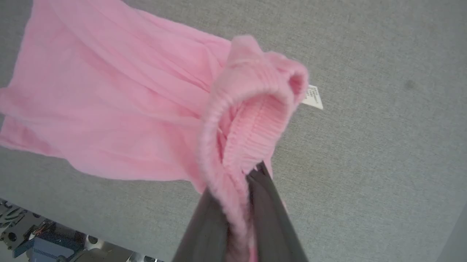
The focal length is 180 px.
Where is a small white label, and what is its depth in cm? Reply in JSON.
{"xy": [313, 97], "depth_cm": 16.7}
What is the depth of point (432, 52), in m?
0.173
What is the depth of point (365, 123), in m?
0.173
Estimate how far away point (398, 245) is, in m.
0.190
